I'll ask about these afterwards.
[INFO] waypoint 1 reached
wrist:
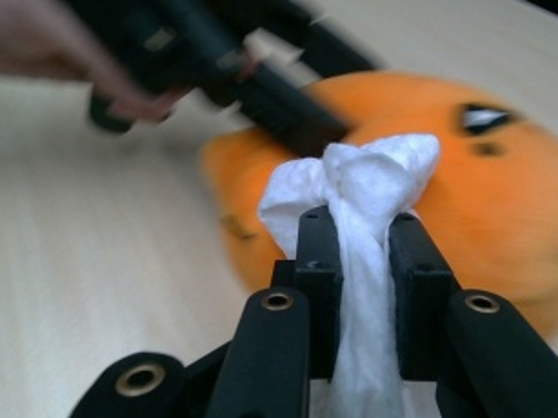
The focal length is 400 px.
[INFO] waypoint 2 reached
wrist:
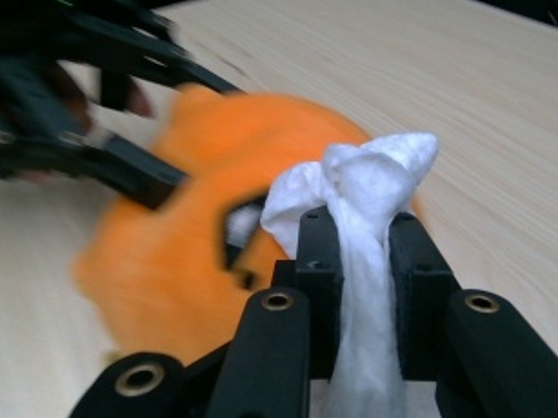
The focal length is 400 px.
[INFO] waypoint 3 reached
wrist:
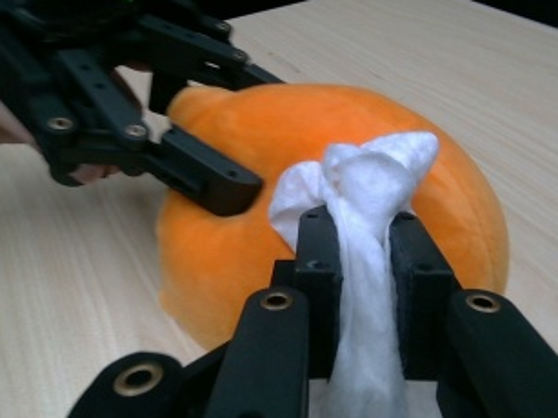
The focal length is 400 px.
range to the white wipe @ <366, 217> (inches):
3.6
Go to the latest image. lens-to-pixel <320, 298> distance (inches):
2.9
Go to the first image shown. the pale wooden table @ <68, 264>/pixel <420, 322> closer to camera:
pixel <420, 322>
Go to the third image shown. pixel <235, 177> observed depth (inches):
5.1
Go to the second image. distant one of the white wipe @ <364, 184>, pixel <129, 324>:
pixel <129, 324>
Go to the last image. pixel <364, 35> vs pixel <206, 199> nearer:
pixel <206, 199>
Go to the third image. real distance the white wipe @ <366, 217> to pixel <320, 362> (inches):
1.3
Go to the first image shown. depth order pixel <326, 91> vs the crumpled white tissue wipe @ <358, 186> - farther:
pixel <326, 91>
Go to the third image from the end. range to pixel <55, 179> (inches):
9.2
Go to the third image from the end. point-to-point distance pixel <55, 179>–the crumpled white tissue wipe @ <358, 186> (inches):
7.9
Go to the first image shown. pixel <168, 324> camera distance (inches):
6.9
